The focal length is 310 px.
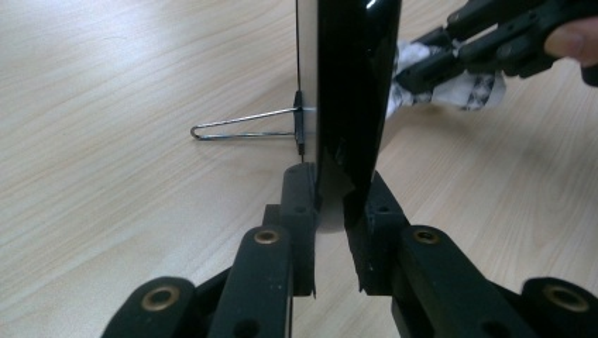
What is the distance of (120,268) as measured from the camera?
0.522 ft

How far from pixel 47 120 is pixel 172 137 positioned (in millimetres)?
78

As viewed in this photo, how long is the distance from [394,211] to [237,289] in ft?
0.140

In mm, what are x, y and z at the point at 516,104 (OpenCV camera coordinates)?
(211, -63, 295)

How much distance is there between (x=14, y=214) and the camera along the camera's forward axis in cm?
16.3

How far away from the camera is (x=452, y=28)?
0.213 meters

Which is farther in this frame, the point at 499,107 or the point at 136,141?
the point at 499,107

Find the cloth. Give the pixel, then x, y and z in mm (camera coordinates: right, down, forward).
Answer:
(466, 90), at (118, -56, 215)

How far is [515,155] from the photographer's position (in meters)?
0.258

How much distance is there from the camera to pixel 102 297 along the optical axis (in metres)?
0.151

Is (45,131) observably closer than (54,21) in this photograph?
Yes

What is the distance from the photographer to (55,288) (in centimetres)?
14.9

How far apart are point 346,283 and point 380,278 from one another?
10.5 cm

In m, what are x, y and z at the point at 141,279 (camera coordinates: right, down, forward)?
(-0.082, 0.058, 0.158)

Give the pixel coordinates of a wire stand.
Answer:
(240, 128)

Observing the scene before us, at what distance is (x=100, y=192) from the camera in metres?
0.177

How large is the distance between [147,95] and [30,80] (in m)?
0.075

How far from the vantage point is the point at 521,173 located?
0.248m

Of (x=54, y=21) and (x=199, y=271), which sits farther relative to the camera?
(x=54, y=21)
